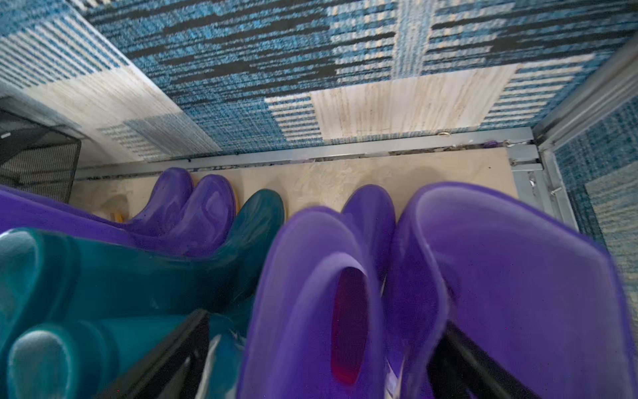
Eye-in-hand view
1. camera distance: the spot at pixel 390,136 less than the spot at pixel 187,161?
[1] Yes
[2] No
1
2. For this image, determine the depth of the spot at pixel 102,378.
[1] 4.5 centimeters
[2] 42.4 centimeters
[3] 9.4 centimeters
[4] 20.0 centimeters
3
3. In this picture, how far from the camera is the spot at pixel 507,98?
[1] 51.8 centimeters
[2] 18.4 centimeters
[3] 30.9 centimeters
3
4. How do the spot at pixel 460,131 and the spot at pixel 360,86 compare, which is closer to the camera?
[1] the spot at pixel 460,131
[2] the spot at pixel 360,86
2
